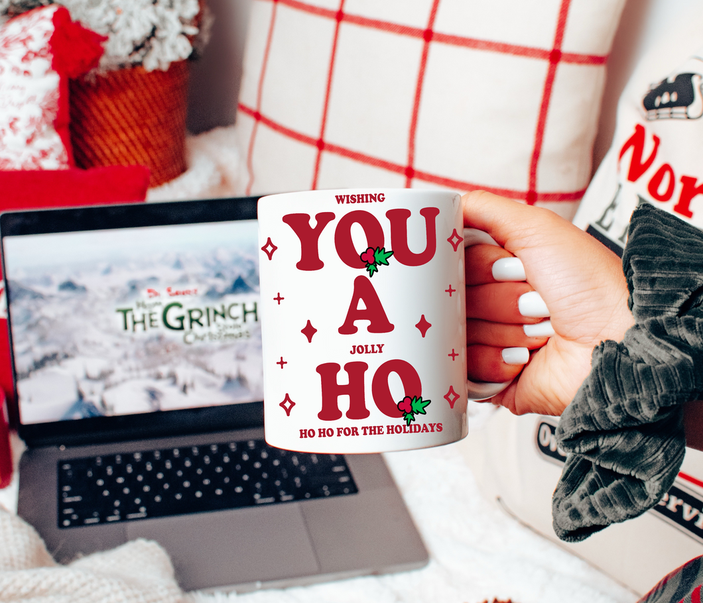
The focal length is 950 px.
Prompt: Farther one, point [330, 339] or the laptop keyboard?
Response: The laptop keyboard.

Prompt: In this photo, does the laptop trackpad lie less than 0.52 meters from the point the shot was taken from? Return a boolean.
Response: False

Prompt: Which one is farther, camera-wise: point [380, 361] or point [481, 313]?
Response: Point [481, 313].

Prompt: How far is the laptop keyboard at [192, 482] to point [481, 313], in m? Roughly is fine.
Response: 0.33 meters.

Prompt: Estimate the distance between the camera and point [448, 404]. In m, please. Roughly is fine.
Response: 0.60 meters.

